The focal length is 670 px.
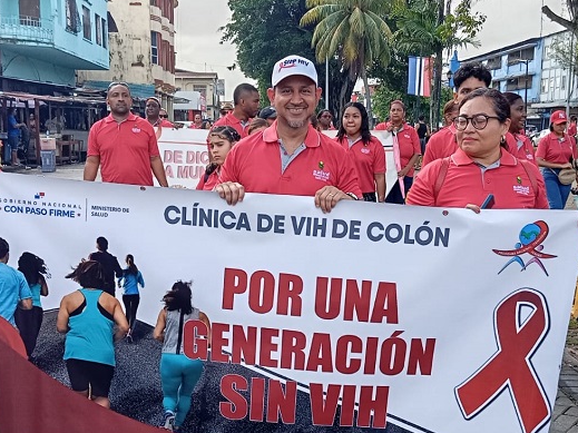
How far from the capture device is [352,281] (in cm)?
296

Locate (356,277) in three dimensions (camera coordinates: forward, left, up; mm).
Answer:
(2961, -299, -270)

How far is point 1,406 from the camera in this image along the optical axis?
3.10 metres

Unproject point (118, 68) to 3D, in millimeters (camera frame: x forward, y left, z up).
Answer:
(47795, 12119, 10524)

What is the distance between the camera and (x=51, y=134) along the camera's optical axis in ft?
93.1

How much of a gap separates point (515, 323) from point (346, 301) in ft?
2.47

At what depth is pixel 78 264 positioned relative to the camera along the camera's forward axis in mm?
3059

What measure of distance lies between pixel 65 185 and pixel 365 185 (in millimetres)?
4585

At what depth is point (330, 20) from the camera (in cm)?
3748

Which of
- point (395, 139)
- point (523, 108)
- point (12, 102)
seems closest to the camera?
point (523, 108)

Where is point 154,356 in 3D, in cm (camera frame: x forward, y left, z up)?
(305, 62, -64)

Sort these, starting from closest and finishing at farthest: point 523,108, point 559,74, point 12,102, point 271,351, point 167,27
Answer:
1. point 271,351
2. point 523,108
3. point 12,102
4. point 167,27
5. point 559,74

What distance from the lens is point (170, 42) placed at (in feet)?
186

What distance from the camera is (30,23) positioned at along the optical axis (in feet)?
101

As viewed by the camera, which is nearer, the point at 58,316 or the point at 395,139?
the point at 58,316

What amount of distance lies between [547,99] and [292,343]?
83.2m

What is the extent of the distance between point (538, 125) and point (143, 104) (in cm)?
4861

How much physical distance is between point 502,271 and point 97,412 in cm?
194

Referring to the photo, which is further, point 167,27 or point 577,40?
point 167,27

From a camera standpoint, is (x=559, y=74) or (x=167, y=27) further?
(x=559, y=74)

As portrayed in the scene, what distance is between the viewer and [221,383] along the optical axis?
3.03 m

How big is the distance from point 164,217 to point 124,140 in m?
4.20

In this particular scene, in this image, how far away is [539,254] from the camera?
117 inches
